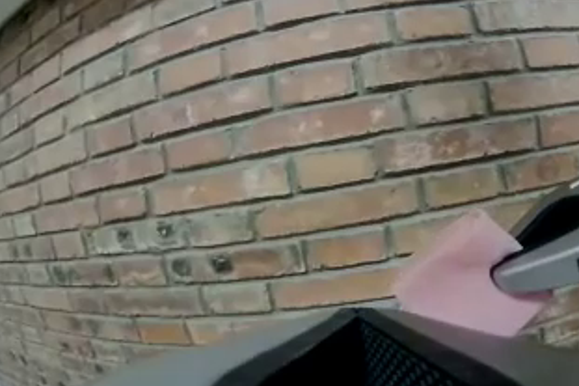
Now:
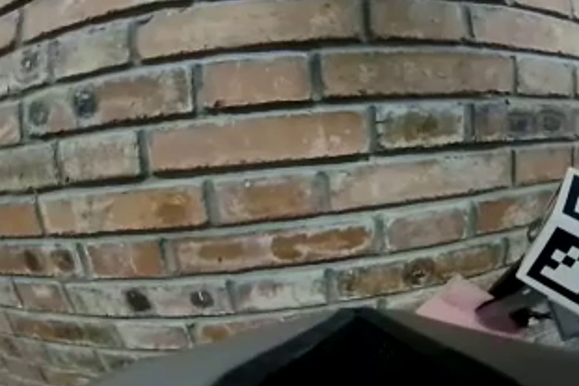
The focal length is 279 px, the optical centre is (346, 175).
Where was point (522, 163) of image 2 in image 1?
hidden
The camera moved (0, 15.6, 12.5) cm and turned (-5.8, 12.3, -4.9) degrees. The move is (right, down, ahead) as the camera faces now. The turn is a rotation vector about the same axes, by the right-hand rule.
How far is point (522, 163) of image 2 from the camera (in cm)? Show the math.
In image 1: hidden, so can't triangulate
Depth ~ 33.0 cm
